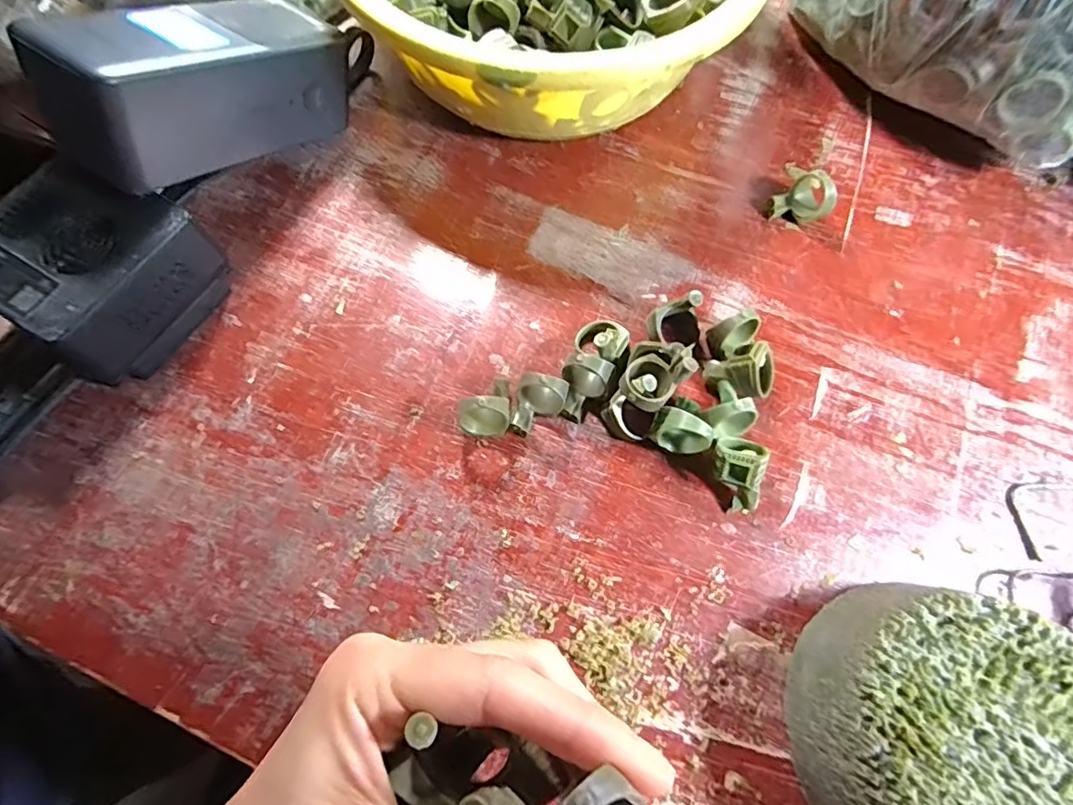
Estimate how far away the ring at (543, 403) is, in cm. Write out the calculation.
Edges: (526, 373), (526, 436)
Actual size: about 2.8 cm
Apparent size = 436 - 373 = 63 px
Focal length: about 550 px
Distance = focal length * actual size / apparent size = 550 * 2.8 / 63 = 24.4 cm
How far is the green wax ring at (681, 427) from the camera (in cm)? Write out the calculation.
Edges: (655, 420), (711, 445)
Actual size: about 2.8 cm
Apparent size = sqrt((711 - 655)^2 + (445 - 420)^2) = 61 px
Distance = focal length * actual size / apparent size = 550 * 2.8 / 61 = 25.2 cm
